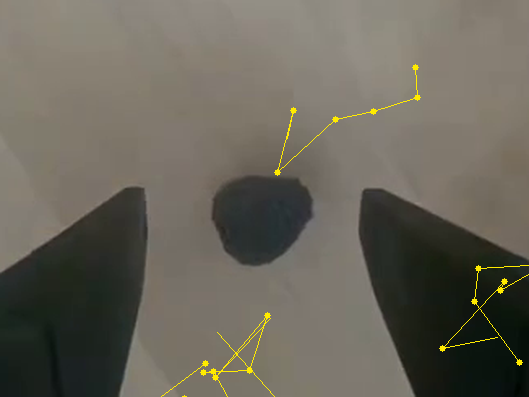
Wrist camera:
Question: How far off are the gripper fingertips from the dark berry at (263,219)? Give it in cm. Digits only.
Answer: 3.3

